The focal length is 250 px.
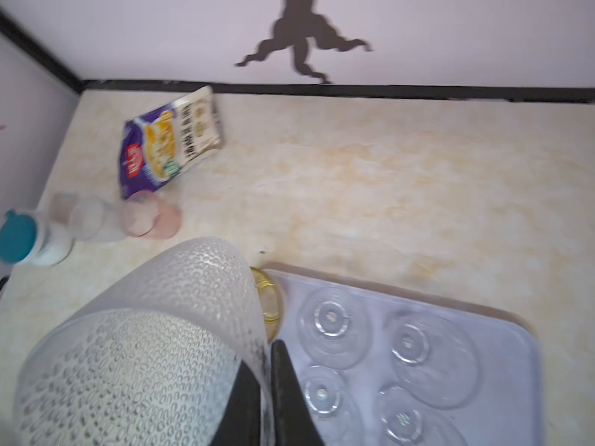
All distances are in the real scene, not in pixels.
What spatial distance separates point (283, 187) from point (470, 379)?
35.5cm

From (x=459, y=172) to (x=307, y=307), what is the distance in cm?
30.5

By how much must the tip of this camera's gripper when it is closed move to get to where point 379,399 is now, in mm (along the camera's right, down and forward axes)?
(120, 173, 266)

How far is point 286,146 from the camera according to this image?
0.46 m

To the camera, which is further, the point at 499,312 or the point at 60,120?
the point at 60,120

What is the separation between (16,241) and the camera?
0.38 meters

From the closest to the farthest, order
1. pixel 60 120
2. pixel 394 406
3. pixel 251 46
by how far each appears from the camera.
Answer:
pixel 394 406 < pixel 251 46 < pixel 60 120

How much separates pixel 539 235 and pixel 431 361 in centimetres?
22.1

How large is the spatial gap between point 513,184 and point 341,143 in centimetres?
25.3

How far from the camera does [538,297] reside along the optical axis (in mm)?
375

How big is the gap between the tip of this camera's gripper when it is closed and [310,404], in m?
0.33

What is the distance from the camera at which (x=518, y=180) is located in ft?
1.34

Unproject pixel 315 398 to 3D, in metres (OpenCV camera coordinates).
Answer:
(0.022, 0.229, 0.367)

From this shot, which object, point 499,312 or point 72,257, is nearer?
point 499,312

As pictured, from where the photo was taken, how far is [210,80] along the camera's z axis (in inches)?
20.73

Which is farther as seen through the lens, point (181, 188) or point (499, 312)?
point (181, 188)

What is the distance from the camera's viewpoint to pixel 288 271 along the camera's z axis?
410 mm

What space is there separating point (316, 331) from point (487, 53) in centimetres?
48.3

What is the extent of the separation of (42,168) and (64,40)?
28.7cm

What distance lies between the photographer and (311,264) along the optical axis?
0.41m

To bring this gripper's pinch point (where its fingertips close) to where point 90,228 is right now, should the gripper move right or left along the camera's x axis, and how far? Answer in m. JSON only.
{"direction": "left", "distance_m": 0.334}

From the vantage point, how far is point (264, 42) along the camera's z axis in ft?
1.44

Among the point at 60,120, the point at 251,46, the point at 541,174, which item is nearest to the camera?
the point at 541,174

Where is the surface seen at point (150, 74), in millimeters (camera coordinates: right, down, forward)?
(-345, -327, 534)

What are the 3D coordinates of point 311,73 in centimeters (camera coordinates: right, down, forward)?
(2.5, -27.6, 48.5)

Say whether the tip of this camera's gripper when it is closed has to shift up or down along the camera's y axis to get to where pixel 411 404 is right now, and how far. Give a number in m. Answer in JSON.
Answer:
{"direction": "down", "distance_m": 0.173}

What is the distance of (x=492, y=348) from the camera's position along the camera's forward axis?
0.36m
